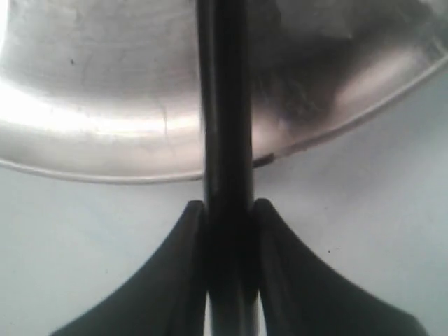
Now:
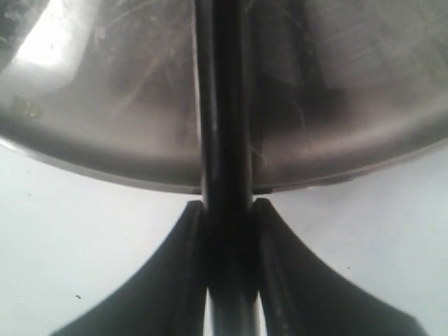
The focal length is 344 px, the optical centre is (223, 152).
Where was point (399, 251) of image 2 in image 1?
hidden
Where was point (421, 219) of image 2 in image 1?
hidden
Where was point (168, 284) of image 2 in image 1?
on the gripper
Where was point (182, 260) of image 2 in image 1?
on the gripper
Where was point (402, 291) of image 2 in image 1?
hidden
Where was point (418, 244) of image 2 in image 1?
hidden
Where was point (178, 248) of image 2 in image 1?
on the gripper
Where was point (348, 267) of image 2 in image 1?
hidden
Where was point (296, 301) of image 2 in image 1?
on the gripper
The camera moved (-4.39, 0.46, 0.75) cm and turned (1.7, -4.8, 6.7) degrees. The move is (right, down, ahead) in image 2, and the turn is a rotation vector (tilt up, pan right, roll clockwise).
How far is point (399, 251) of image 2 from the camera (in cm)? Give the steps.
In image 1: hidden, so can't triangulate
Depth ≈ 15.3 cm
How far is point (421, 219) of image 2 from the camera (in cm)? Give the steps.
In image 1: hidden, so can't triangulate
Depth ≈ 14.4 cm
